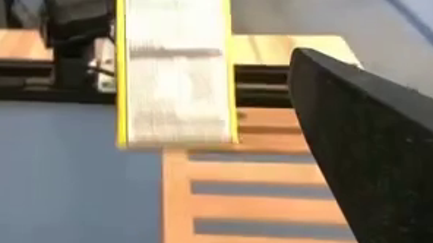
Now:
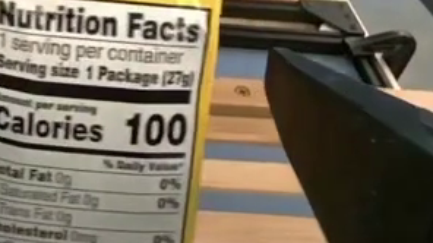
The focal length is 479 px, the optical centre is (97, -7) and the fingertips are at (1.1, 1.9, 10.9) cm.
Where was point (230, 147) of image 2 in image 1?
[260, 156]
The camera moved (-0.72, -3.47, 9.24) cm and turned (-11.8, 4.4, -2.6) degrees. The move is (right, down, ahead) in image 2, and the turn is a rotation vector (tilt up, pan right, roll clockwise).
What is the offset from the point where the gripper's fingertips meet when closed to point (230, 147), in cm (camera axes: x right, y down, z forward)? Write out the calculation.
Same point in image 1: (260, 156)
Lens distortion: small
Corrected for the turn = (260, 156) rotated by (11.8, -4.4, 2.6) degrees = (208, 55)
Parallax in y = 55 − 147 = -92 px
Pixels from centre = 55 − (-7) = 62 px
Depth = (focal length × move down − pixels from centre × move ahead) ÷ parallax = (479 × (-3.47) − 62 × 9.24) ÷ (-92) = (-1662.13 − 572.88) ÷ (-92) = -2235.01 ÷ (-92) = 24.3 cm
Right of the camera = (x − centre x) × depth ÷ focal length = (230 − 97) × 24.3 ÷ 479 = 6.7 cm
Down from the camera = (y − centre y) × depth ÷ focal length = (147 − (-7)) × 24.3 ÷ 479 = 7.8 cm
From the fingertips = (right, down, depth) − fingertips = (6.7, 7.8, 24.3) − (1.1, 1.9, 10.9) = (5.6, 5.9, 13.4) cm
Is that point where the fingertips would close? no
